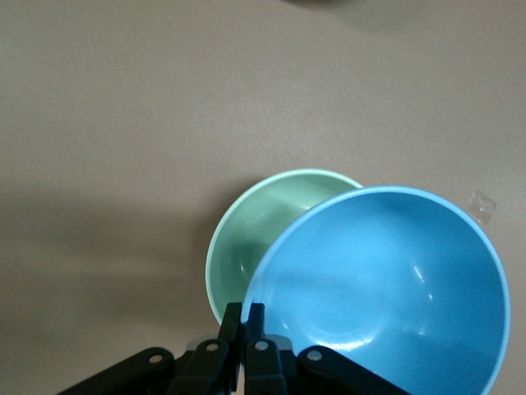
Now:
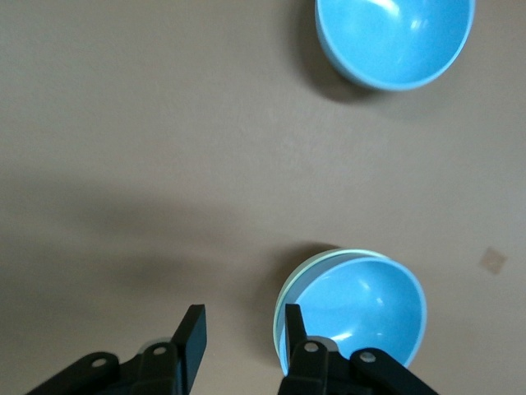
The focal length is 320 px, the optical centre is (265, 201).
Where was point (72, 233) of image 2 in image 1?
out of view
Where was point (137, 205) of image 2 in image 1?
[26, 123]
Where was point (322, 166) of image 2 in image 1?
[273, 81]
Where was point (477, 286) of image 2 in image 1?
hidden
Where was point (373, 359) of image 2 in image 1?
on the gripper
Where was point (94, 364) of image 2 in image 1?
on the gripper
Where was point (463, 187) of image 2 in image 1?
[447, 115]
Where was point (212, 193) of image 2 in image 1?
[130, 111]
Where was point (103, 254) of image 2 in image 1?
out of view
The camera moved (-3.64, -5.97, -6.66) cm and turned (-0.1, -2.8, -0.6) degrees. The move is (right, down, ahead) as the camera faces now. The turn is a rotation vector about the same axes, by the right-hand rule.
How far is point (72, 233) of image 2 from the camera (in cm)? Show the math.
In image 1: out of view, so can't triangulate
Estimated depth ≈ 28.8 cm
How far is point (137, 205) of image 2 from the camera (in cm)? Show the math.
In image 1: (26, 123)
Lens distortion: small
With the camera's turn undone = (26, 123) rotated by (0.1, 2.8, 0.6) degrees = (50, 123)
Shift in x = 50 - 137 = -87 px
Pixels from centre = 50 - 265 = -215 px
Depth = (focal length × move right - pixels from centre × move ahead) / shift = (320 × (-3.64) - (-215) × (-6.66)) / (-87) = (-1164.8 - 1431.9) / (-87) = -2596.7 / (-87) = 29.8 cm
